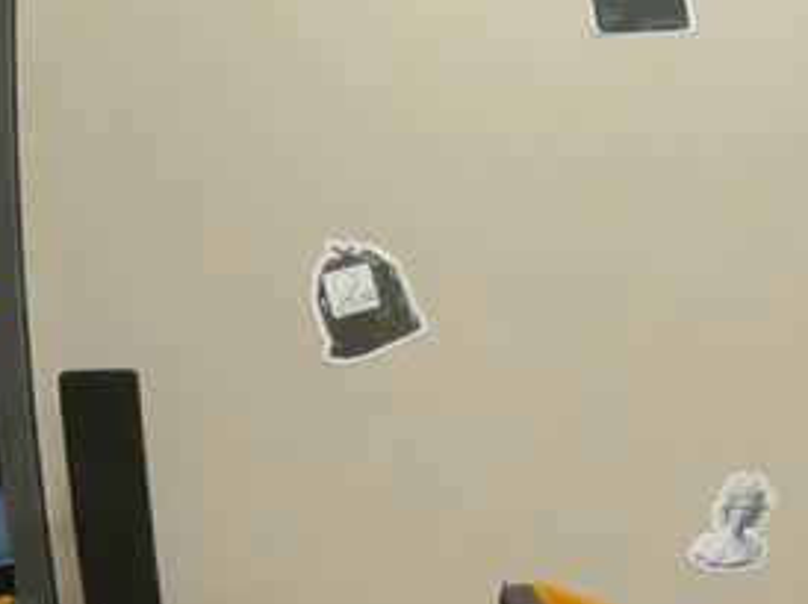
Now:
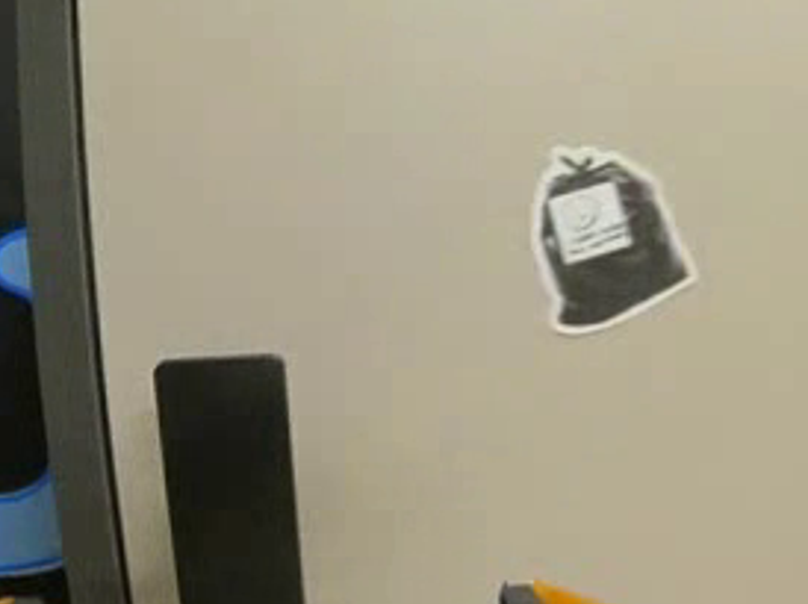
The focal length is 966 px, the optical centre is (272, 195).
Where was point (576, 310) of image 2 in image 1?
[341, 348]
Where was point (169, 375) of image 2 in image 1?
[67, 384]
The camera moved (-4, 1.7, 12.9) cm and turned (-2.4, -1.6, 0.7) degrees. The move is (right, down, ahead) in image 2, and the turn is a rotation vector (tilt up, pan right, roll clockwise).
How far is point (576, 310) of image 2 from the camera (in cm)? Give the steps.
Same point in image 1: (341, 348)
Lens distortion: too large to triangulate
Depth ~ 24.7 cm
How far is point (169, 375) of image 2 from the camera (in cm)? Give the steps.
Same point in image 1: (67, 384)
Lens distortion: too large to triangulate
Depth ~ 25.3 cm
